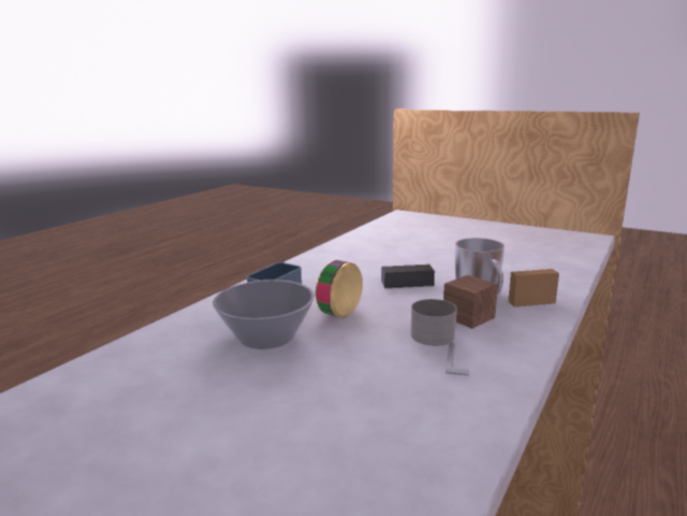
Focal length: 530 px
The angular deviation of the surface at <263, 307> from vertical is 29°.
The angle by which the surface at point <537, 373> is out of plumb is 90°.
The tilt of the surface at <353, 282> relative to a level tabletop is 90°.
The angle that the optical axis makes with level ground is 18°.
